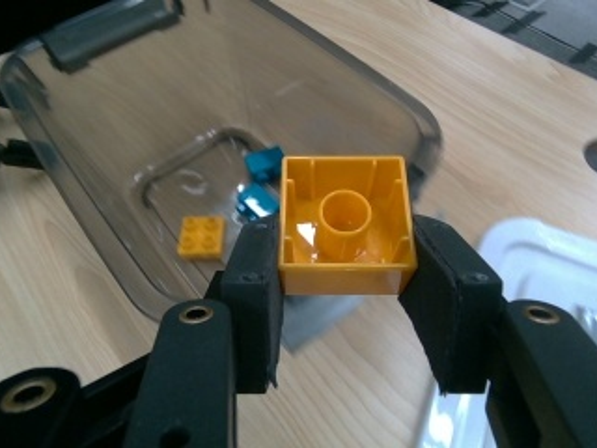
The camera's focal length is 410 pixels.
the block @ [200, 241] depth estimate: 301 mm
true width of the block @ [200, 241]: 32 mm
